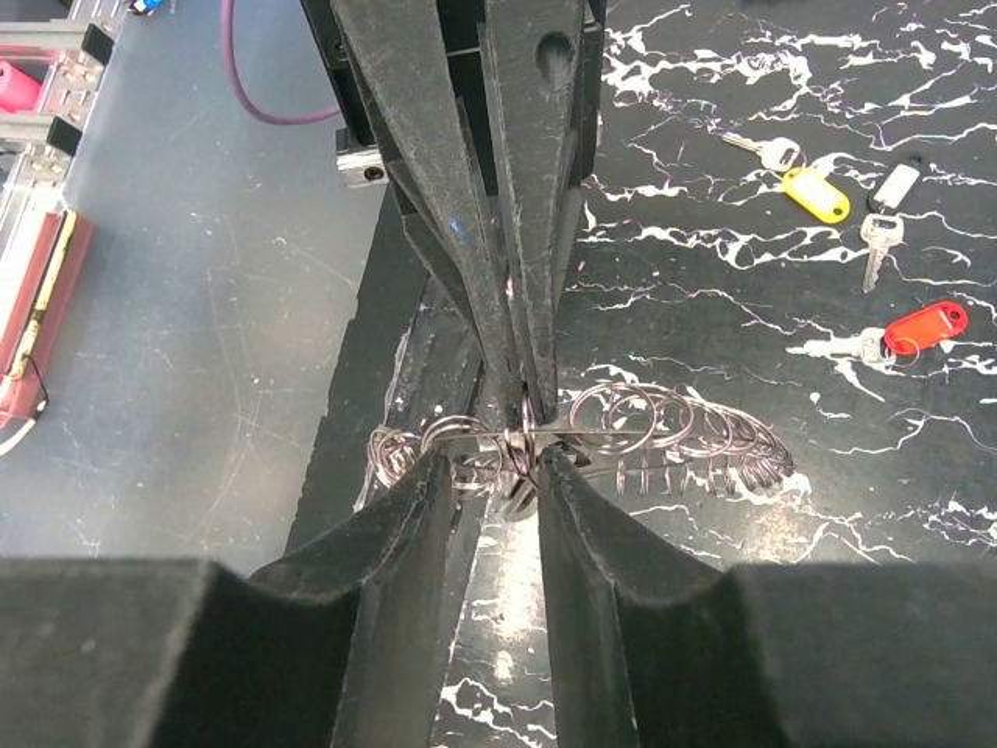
Along the gripper's pointing direction, the red key at (943, 320) lies ahead of the fingertips by 190 millimeters.
The side offset from the fingertips to the red key at (943, 320) works out to 276 millimeters right.
The forward offset of the yellow key at (807, 187) from the gripper's fingertips along the gripper's axis is 286 millimeters.
